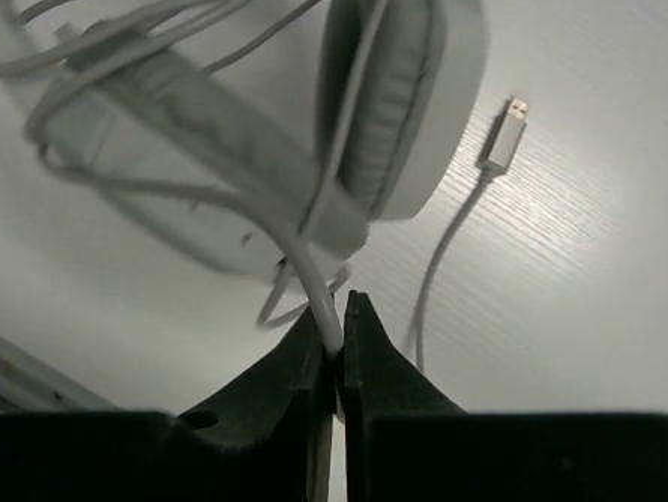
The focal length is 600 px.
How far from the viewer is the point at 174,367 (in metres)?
0.348

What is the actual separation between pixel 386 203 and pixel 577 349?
8.30 inches

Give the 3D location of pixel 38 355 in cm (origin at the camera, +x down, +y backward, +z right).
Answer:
(5.8, -34.2, -16.6)

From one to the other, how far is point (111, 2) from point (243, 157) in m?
0.226

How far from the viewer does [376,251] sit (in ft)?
1.171

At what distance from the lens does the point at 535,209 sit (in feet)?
1.195

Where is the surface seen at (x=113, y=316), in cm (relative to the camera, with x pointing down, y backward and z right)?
(3.7, -34.5, -12.5)

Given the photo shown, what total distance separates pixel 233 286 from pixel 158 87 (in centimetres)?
19.6

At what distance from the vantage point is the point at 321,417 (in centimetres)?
9.7

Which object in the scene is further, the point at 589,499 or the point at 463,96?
the point at 463,96

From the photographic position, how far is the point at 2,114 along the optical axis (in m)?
0.340

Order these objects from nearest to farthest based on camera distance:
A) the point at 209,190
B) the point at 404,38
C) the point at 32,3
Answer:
1. the point at 209,190
2. the point at 404,38
3. the point at 32,3

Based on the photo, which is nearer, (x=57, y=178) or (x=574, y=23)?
(x=57, y=178)

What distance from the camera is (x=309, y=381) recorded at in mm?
92

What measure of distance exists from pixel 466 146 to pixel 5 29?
10.23 inches

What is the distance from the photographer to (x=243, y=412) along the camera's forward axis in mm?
80

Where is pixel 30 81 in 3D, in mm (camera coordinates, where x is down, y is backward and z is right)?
(-47, -166, -84)

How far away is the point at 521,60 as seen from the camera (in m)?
0.364

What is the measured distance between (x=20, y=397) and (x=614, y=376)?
353 mm

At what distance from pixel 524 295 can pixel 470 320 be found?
38 millimetres

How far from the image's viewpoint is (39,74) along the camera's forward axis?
165 millimetres

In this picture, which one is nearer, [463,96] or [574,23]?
[463,96]

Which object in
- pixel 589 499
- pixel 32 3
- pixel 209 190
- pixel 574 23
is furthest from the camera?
pixel 574 23
